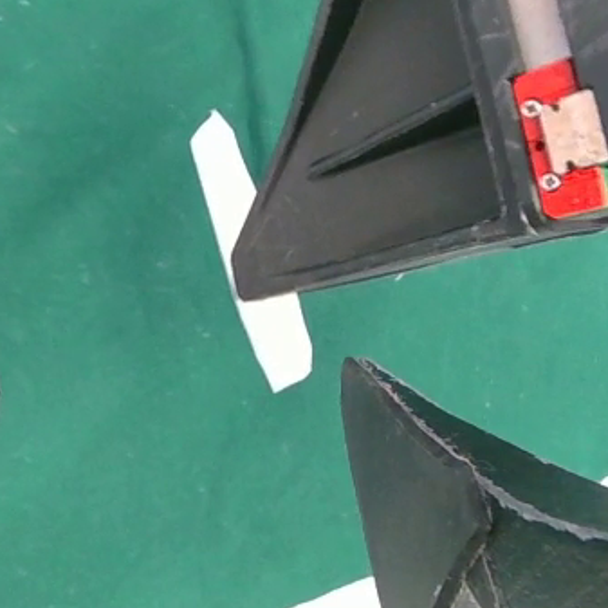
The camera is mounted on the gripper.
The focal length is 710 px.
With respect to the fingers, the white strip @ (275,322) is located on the right.
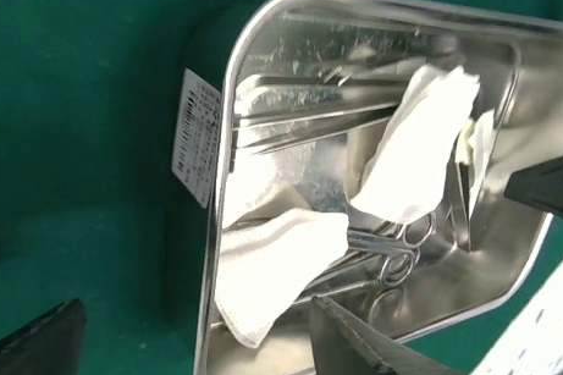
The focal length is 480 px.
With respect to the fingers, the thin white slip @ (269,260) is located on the right.
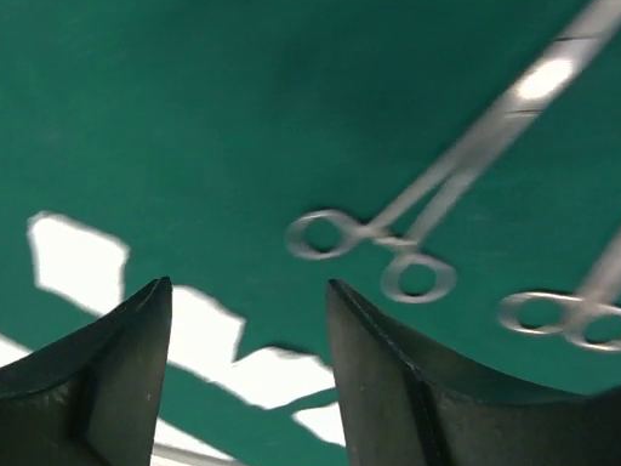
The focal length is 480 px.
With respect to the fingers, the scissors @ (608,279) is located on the right.
